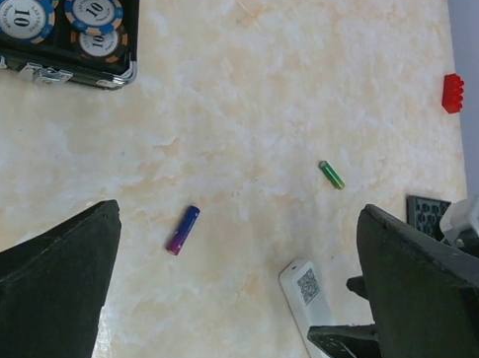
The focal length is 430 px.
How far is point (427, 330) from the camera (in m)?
0.093
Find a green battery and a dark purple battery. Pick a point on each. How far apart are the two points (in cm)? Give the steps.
Green battery: pixel (330, 174), depth ~ 49.9 cm
Dark purple battery: pixel (173, 248), depth ~ 34.7 cm
Offset across the image ~ 17.1 cm
Depth offset = 49.9 - 34.7 = 15.2 cm
Distance = sqrt(offset across the image**2 + depth offset**2) = sqrt(17.1**2 + 15.2**2) = 22.9 cm
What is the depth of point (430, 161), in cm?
69.2
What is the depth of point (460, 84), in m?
0.747
